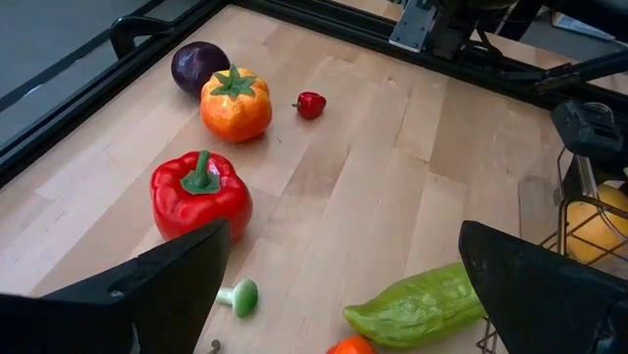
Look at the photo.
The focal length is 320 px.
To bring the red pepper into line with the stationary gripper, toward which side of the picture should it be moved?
right
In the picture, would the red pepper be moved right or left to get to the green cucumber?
right
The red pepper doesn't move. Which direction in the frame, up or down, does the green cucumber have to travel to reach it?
up
